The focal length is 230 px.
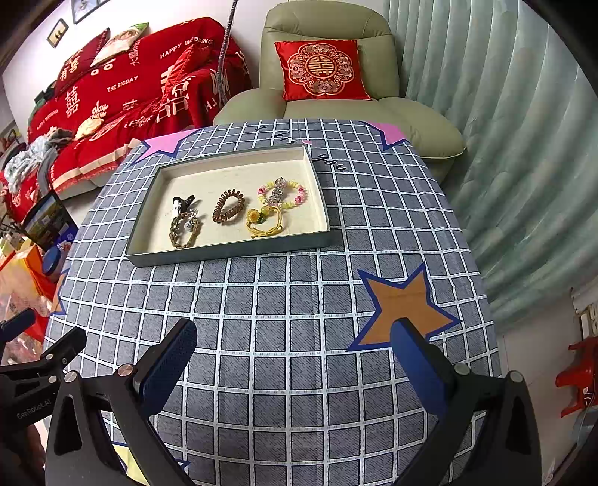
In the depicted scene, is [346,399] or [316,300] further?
[316,300]

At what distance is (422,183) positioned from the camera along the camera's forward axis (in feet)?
1.258

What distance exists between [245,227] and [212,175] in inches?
6.12

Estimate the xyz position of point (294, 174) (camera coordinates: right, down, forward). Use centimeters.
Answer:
(0.3, -14.4, 39.1)

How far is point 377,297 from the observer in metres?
0.269

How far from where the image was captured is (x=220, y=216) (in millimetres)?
316

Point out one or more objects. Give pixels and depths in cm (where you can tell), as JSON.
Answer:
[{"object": "shallow rectangular tray", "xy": [228, 252], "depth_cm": 29.1}, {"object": "chain bracelet", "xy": [184, 233]}, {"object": "brown spiral tie", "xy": [228, 206]}, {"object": "dark hair clip", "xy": [182, 203], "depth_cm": 33.3}, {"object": "pastel bead bracelet", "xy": [283, 193]}, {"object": "yellow cord tie", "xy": [266, 223]}]

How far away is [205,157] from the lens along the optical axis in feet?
1.257

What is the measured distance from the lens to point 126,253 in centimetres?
27.1

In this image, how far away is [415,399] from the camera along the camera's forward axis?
199 mm

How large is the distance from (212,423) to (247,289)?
16.7 cm

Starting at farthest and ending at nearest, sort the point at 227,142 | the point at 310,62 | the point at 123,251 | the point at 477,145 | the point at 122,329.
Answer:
the point at 310,62, the point at 477,145, the point at 227,142, the point at 123,251, the point at 122,329

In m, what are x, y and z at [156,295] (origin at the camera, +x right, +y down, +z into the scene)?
(-0.187, 0.055, 0.272)

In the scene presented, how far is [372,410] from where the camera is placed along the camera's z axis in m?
0.198

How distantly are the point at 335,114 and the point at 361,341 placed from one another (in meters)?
0.835

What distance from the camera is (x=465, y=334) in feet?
0.766

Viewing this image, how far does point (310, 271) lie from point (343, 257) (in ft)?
0.161

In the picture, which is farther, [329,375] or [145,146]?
[145,146]
